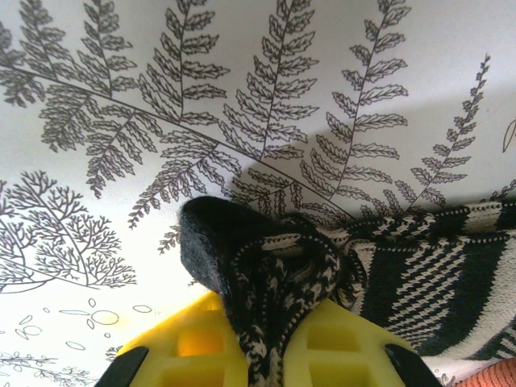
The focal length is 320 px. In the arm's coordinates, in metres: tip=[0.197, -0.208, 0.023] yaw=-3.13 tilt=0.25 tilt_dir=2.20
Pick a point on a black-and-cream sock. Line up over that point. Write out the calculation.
Black-and-cream sock: at (419, 267)
Where the gripper would land: (259, 269)
Gap right in the picture ≈ 0.050 m
Gap up in the picture ≈ 0.004 m
Picture right, in the arm's axes = (cos(yaw), sin(yaw)) = (cos(-3.13), sin(-3.13)) = (-1.000, -0.012)
Picture up, in the arm's axes = (-sin(yaw), cos(yaw)) = (0.012, -1.000)
Move = gap right × picture right + gap up × picture up = 0.050 × (-1.000, -0.012) + 0.004 × (0.012, -1.000) = (-0.050, -0.005) m
Goal = tip + move = (0.197, -0.208) + (-0.050, -0.005) = (0.147, -0.213) m
Length of the move = √((-0.050)² + (-0.005)²) = 0.050 m
Lined up before moving (within 0.02 m)? 0.050 ≥ 0.02, so no
